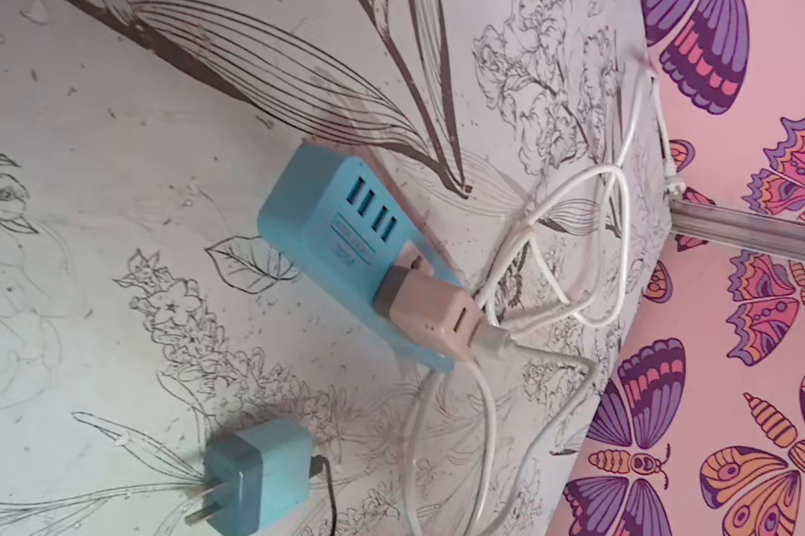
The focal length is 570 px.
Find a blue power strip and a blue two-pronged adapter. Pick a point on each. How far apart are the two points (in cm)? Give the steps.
Blue power strip: pixel (349, 222), depth ≈ 26.5 cm
Blue two-pronged adapter: pixel (257, 476), depth ≈ 26.3 cm
Difference in the image plane ≈ 11.7 cm
Depth difference = 26.5 - 26.3 = 0.2 cm
Distance = sqrt(difference in the image plane^2 + depth difference^2) = sqrt(11.7^2 + 0.2^2) = 11.7 cm
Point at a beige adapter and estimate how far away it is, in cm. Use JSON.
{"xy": [439, 318], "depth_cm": 27.1}
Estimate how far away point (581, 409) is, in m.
0.697
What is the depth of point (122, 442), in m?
0.235
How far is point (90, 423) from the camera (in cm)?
22.3
